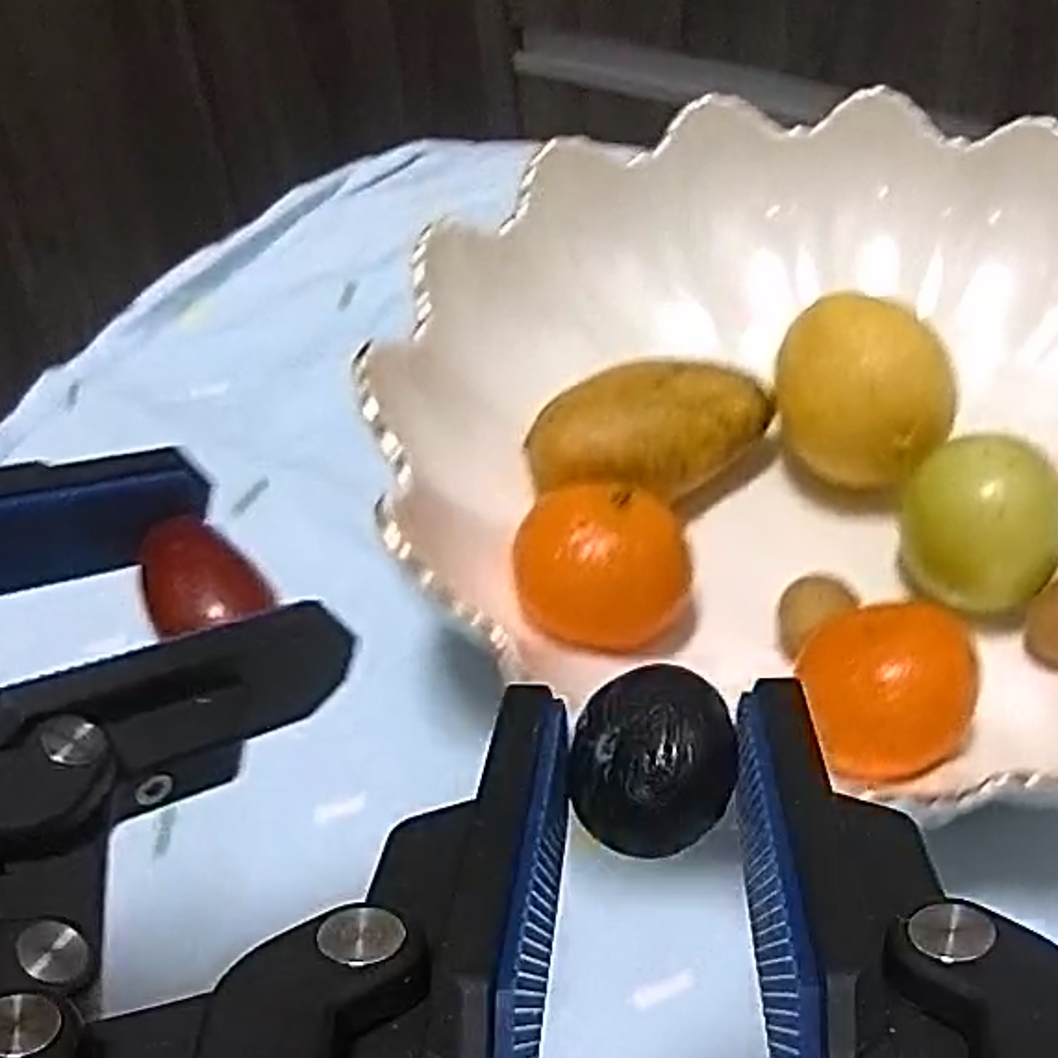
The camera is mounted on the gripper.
Q1. in the frame, does the lemon sit left or right of the potato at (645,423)?
1. right
2. left
A1. 1.

Q2. In the displayed image, does the orange at (604,566) lie down or up relative to the lemon?
1. down
2. up
A2. 1.

Q3. Is the orange at (604,566) too big across to fit between gripper fingers set to 2 centimetres?
1. No
2. Yes
A3. 2.

Q4. To reach the lemon, does the orange at (604,566) need to go left or right, judging by the image?
1. left
2. right
A4. 2.

Q5. Is the lemon too wide for a 4 centimetres grip?
1. No
2. Yes
A5. 2.

